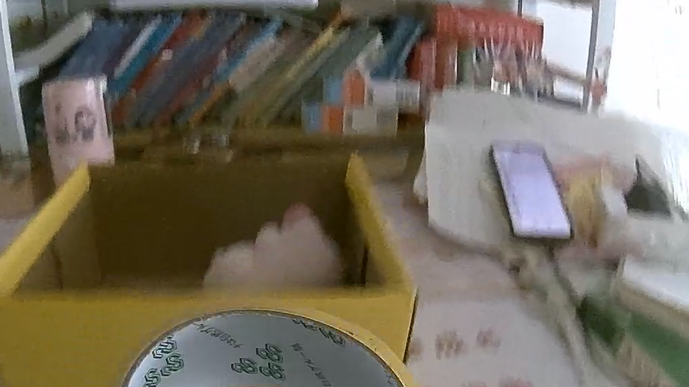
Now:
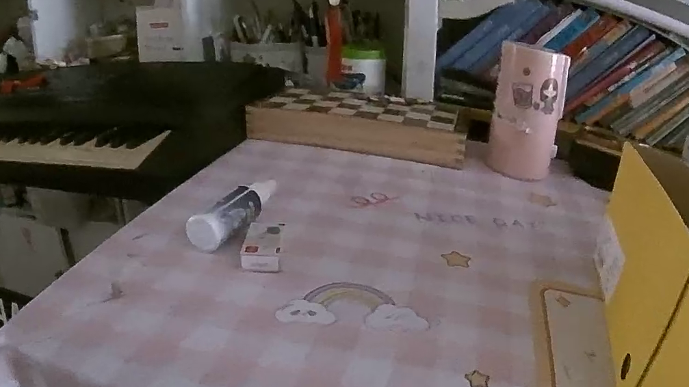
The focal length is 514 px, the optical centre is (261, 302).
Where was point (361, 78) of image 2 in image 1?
out of view
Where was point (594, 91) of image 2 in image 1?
[188, 90]
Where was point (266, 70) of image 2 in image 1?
out of view
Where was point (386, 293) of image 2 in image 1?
out of view
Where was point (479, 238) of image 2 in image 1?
out of view
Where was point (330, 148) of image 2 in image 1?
out of view
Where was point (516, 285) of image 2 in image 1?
out of view
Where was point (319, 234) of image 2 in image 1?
out of view
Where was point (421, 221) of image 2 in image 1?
out of view
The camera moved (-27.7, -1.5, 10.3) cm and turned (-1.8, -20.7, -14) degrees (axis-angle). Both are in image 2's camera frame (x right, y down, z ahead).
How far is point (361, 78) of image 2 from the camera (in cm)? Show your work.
Match in image 1: out of view, so can't triangulate
Depth: about 75.9 cm
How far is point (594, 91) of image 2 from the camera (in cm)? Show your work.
Match in image 1: (188, 90)
Lens distortion: too large to triangulate
Depth: about 62.9 cm
